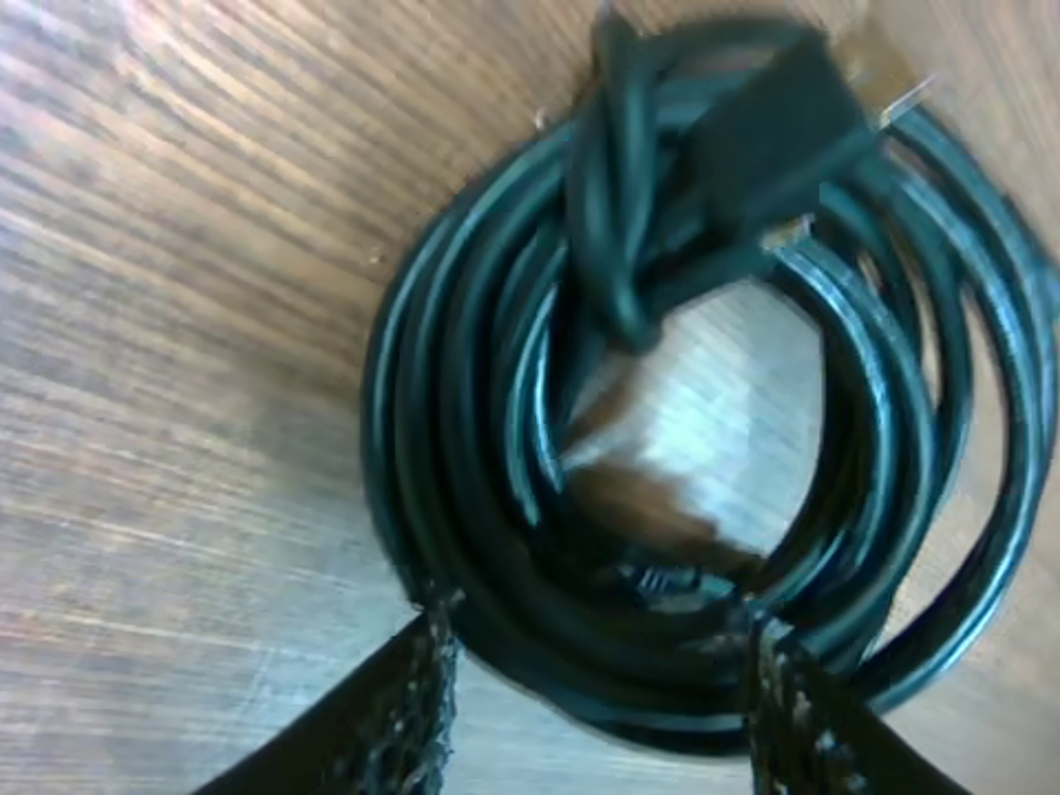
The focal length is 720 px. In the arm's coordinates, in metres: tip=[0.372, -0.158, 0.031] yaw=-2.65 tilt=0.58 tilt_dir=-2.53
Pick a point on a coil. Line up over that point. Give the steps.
Coil: pixel (456, 444)
Where the gripper would land: (521, 565)
Gap right in the picture ≈ -0.007 m
Gap up in the picture ≈ 0.019 m
Picture right, in the arm's axes = (cos(yaw), sin(yaw)) = (cos(-2.65), sin(-2.65)) = (-0.882, -0.472)
Picture up, in the arm's axes = (-sin(yaw), cos(yaw)) = (0.472, -0.882)
Move = gap right × picture right + gap up × picture up = -0.007 × (-0.882, -0.472) + 0.019 × (0.472, -0.882) = (0.015, -0.013) m
New position = tip + move = (0.372, -0.158) + (0.015, -0.013) = (0.387, -0.171) m
Length of the move = √(0.015² + (-0.013)²) = 0.01985 m
Already lined up (within 0.02 m)? 0.01985 < 0.02, so yes
